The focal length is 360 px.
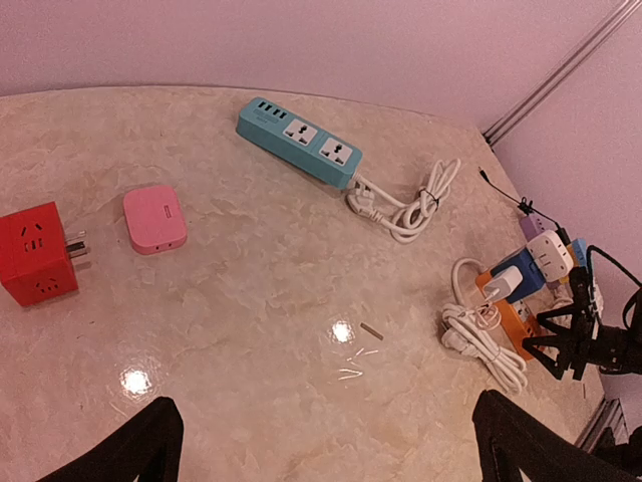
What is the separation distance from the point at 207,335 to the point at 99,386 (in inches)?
4.22

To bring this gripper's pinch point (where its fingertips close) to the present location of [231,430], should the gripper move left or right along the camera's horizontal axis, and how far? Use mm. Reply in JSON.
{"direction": "left", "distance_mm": 78}

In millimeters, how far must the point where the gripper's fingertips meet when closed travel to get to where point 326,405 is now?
243

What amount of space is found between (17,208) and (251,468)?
32.9 centimetres

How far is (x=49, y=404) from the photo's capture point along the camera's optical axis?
205 millimetres

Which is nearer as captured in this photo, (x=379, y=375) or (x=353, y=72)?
(x=379, y=375)

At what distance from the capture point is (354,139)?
1.736ft

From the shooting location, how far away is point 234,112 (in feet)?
1.45

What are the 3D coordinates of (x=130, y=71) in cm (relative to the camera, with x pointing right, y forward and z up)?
(-24.6, 37.4, 21.8)

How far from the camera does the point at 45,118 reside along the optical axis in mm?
310

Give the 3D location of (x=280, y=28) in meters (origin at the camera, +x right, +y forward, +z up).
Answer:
(-0.055, 0.404, 0.278)

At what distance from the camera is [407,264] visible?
0.45 meters

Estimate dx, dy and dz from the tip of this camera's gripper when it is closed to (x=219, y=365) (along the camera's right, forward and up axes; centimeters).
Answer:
(-9.2, 19.5, -5.7)

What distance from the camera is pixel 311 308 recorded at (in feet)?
1.17

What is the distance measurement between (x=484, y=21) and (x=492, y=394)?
23.95 inches

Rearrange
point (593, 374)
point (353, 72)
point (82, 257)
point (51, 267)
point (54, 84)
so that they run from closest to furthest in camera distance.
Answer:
point (51, 267) < point (82, 257) < point (54, 84) < point (353, 72) < point (593, 374)

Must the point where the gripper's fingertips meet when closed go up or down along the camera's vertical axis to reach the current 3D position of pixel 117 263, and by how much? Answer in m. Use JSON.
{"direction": "up", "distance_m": 0.031}

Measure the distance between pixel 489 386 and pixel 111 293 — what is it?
1.502ft

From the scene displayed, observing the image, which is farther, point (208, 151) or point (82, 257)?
point (208, 151)

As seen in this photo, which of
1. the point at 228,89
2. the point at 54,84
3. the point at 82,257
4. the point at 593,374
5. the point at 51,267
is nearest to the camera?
the point at 51,267

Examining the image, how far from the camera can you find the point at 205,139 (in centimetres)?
40.1

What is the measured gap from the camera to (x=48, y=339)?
0.23 m

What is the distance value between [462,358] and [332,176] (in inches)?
11.18

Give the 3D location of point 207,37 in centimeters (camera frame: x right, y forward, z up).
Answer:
(-14.4, 37.8, 25.6)

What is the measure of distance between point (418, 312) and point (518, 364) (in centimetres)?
17.1

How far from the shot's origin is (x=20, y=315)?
0.22m

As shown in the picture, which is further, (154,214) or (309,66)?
(309,66)
